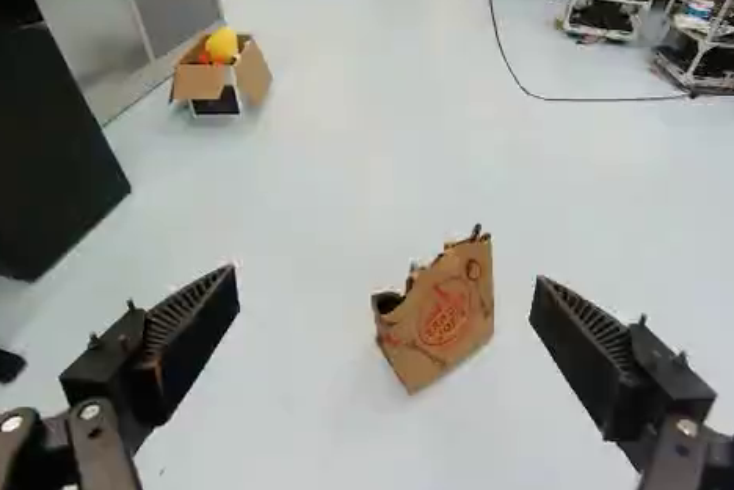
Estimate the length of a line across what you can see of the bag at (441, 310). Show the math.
Physical size ≈ 32.7 cm
Edges: (382, 350), (491, 278)
Apparent size = √((491 - 382)² + (350 - 278)²) = 131 px
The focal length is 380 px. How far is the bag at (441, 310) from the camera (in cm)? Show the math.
Distance from the camera = focal length · physical size / apparent size = 380 · 32.7 / 131 = 94.9 cm
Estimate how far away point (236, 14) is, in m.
3.195
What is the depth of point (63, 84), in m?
1.110
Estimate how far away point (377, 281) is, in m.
1.184
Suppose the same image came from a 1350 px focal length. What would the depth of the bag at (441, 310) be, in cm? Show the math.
Distance from the camera = focal length · physical size / apparent size = 1350 · 32.7 / 131 = 337.0 cm
